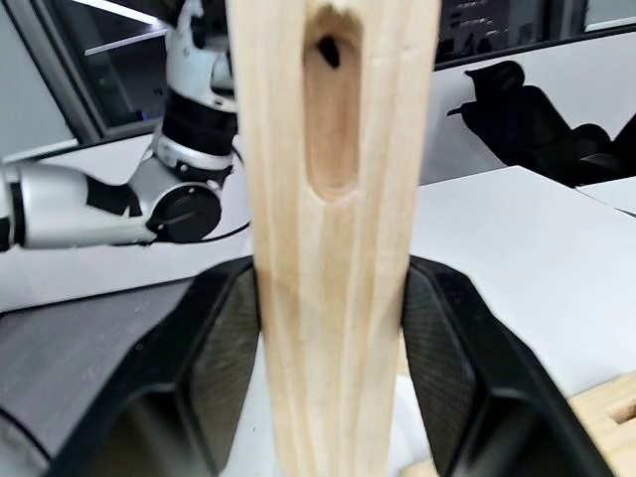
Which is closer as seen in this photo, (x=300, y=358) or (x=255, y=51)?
(x=255, y=51)

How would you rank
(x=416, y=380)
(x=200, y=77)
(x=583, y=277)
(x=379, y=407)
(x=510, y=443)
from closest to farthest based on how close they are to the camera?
(x=510, y=443) → (x=416, y=380) → (x=379, y=407) → (x=200, y=77) → (x=583, y=277)

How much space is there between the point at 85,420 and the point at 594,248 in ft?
1.949

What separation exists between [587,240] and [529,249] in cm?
8.8

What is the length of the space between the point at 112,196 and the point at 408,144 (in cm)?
31.8

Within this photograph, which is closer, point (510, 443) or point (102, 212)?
point (510, 443)

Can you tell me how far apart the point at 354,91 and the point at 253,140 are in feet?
0.084

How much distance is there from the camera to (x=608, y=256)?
42.6cm

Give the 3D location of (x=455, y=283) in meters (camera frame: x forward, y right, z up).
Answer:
(0.070, 0.031, -0.007)

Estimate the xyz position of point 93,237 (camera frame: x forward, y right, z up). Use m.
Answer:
(0.289, -0.221, 0.014)

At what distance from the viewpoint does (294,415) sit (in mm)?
102

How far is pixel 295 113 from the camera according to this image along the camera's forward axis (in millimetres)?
69

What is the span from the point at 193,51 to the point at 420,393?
293mm

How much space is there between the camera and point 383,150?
0.070 m

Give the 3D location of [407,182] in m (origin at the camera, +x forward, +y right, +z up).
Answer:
(0.073, 0.020, 0.017)

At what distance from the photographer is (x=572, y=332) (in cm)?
33.6

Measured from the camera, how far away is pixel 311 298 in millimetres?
83

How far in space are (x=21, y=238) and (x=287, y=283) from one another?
31.6 cm

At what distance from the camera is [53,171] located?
0.890 ft

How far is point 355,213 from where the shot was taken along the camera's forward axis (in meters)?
0.075

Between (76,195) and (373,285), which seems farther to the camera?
(76,195)

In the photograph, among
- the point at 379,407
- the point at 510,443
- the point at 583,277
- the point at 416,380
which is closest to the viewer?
the point at 510,443

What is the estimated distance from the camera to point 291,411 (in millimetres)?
102
